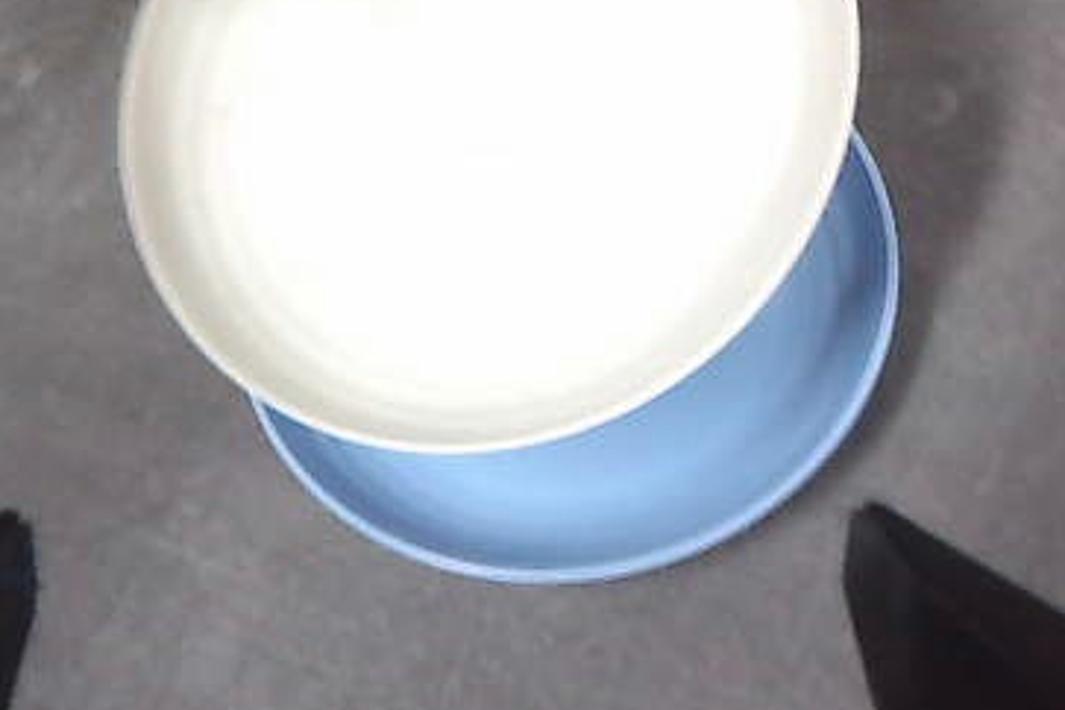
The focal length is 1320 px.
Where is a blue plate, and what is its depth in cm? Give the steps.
Pixel: (652, 485)
Edges: (358, 527), (898, 297)
Size in the image = sqrt((898 - 358)^2 + (527 - 297)^2) = 587 px
True size ≈ 16.4 cm
Distance = focal length * true size / size in the image = 1320 * 16.4 / 587 = 36.9 cm
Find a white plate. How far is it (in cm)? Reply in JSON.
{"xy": [491, 74], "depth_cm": 37.1}
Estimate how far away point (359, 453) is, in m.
0.397
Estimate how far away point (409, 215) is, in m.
0.371
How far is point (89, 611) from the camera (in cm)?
40.0
